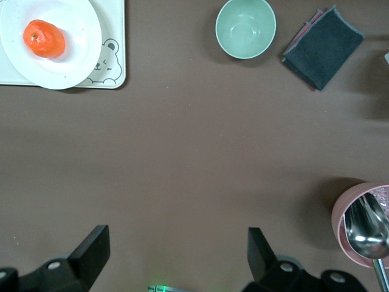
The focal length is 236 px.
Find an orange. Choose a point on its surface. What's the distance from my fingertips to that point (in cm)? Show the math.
Where the fingertips would meet: at (180, 232), depth ≈ 16.4 cm
Orange: at (44, 40), depth ≈ 48.6 cm
Forward = object depth − fingertip depth = 48.6 − 16.4 = 32.2 cm
Right of the fingertips ≈ -30.5 cm
Down from the fingertips ≈ -28.3 cm
Straight-line distance = √(forward² + right² + down²) = √(32.2² + (-30.5)² + (-28.3)²) = 52.6 cm
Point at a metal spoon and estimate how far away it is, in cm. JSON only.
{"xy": [366, 224], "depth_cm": 52.9}
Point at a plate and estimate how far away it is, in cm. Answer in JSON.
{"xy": [76, 51], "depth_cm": 54.6}
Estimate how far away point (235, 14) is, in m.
0.49
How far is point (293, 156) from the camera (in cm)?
57.0
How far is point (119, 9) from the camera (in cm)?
52.0
